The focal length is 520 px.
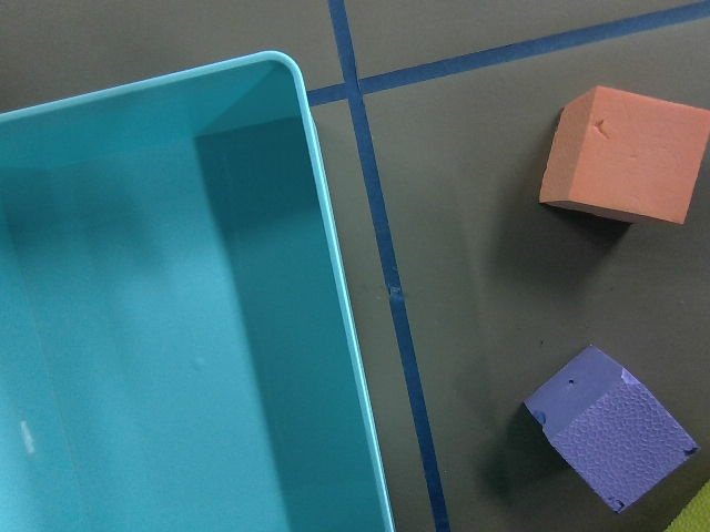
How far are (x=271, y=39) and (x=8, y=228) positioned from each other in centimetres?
22.1

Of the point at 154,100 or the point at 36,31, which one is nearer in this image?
the point at 154,100

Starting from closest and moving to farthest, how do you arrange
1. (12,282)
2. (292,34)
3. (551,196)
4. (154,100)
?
(154,100) → (551,196) → (292,34) → (12,282)

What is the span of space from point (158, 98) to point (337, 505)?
0.946 ft

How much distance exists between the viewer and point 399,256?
13.46 inches

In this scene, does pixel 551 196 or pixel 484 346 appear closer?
pixel 551 196

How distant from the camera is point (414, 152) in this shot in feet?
1.092

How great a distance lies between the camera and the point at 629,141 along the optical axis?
0.270 m

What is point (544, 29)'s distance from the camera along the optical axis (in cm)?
31.9

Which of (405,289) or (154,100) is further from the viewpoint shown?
(405,289)

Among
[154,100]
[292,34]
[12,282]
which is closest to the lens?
[154,100]

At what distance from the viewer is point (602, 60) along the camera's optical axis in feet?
1.047

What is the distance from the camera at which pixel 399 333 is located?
0.348m

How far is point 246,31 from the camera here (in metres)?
0.330

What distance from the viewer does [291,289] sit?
34.8cm

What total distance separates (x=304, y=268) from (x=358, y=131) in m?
0.097

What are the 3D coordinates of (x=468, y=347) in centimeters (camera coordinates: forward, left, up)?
(34.7, -7.6, -5.3)

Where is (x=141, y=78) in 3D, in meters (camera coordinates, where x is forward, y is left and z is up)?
(0.337, 0.140, 0.125)

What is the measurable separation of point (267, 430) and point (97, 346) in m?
0.133

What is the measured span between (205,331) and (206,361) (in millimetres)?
21

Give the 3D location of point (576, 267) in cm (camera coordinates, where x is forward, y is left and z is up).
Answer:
(33.6, -14.4, 0.1)

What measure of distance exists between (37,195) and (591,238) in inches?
14.58

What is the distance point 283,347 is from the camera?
0.353 m
